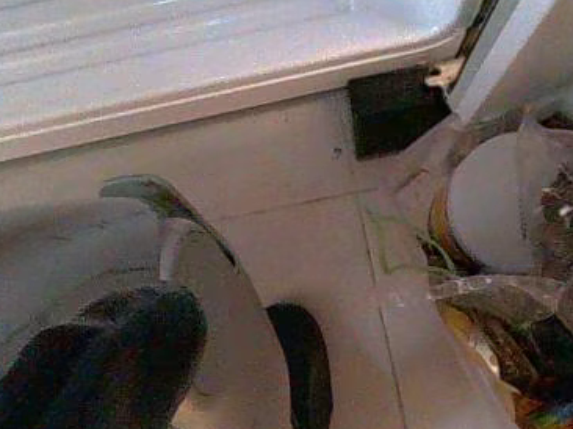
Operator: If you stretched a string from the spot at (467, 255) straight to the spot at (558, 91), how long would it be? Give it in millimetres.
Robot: Best guess: 112 millimetres.
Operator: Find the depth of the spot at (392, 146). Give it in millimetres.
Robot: The camera is 551 millimetres from the spot at (392, 146).
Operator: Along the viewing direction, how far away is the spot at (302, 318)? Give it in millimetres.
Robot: Maybe 564 millimetres.
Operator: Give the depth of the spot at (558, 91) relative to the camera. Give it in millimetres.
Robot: I'd estimate 367 millimetres.
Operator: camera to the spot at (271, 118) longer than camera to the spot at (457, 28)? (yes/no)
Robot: yes
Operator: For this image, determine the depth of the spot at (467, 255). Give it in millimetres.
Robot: About 374 millimetres from the camera.
